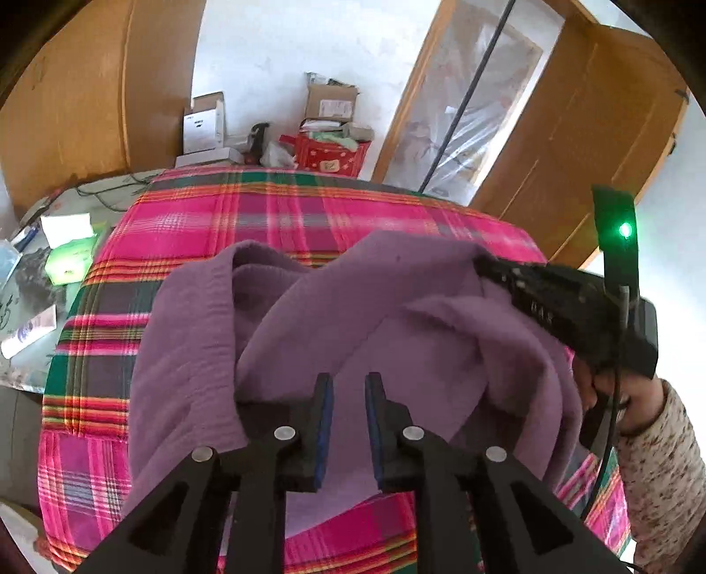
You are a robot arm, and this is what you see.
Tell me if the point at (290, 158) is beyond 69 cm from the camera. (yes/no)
Yes.
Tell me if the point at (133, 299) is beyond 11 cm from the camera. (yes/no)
Yes.
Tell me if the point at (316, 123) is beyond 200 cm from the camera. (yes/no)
No.
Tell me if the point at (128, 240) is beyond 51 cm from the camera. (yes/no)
No.
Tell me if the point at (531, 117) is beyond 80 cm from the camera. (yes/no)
Yes.
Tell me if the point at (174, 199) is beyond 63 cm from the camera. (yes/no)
No.
